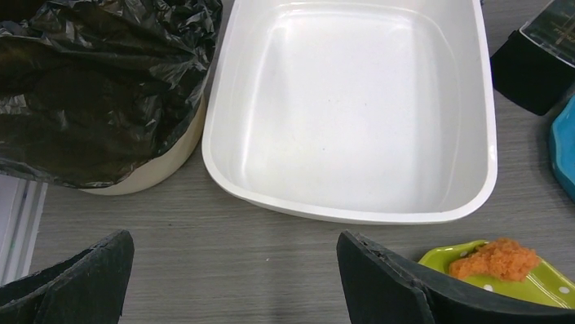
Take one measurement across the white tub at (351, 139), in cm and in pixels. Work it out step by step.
Physical span ~ 27.5 cm
Edge pixels: (208, 111), (493, 111)
Span in pixels = 493 - 208 = 285 px
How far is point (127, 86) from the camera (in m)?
0.253
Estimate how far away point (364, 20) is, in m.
0.490
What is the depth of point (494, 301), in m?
0.076
